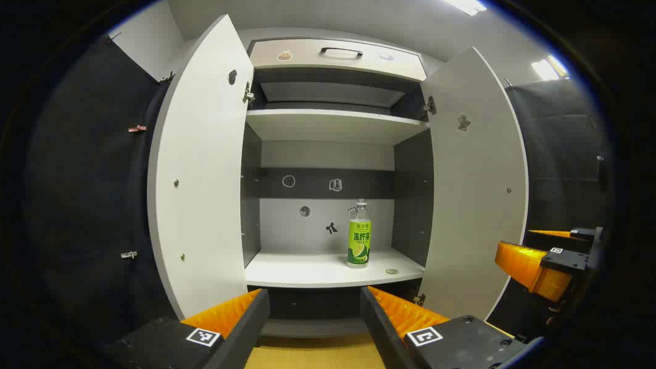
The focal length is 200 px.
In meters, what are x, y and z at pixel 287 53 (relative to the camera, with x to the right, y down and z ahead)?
(-0.102, -0.422, 0.425)

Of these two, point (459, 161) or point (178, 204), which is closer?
point (178, 204)

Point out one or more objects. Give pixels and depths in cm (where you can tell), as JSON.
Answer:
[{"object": "small square black-and-white coded marker", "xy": [203, 336]}, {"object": "bottle", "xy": [359, 235], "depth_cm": 50.3}]

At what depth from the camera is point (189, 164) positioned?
20.7 centimetres

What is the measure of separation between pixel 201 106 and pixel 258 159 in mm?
416

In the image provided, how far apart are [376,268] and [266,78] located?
0.701 meters

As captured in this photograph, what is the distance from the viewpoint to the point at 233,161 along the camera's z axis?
358mm

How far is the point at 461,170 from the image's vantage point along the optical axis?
1.136 ft

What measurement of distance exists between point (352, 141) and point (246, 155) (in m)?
0.376

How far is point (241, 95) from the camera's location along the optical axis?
369 millimetres

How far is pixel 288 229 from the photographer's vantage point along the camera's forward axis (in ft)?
2.184

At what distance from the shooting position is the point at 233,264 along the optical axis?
33.1cm

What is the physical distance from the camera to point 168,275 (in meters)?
0.138

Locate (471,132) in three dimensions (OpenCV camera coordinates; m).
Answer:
(0.290, -0.124, 0.306)

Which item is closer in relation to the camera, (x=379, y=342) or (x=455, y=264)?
(x=379, y=342)

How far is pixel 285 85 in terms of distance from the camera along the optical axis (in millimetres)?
551

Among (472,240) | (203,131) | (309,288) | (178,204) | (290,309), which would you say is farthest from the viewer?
(309,288)

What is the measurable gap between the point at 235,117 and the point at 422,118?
1.596ft
